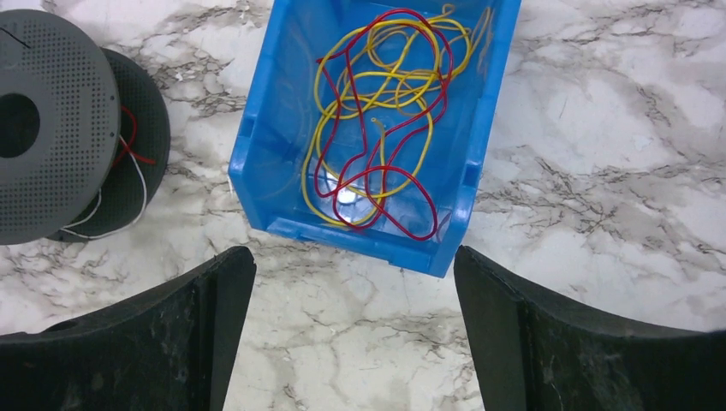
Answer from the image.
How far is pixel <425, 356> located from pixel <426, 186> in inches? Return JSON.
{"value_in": 5.8}

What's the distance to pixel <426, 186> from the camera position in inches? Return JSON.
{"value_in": 12.7}

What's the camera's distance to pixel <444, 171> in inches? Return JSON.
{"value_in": 12.7}

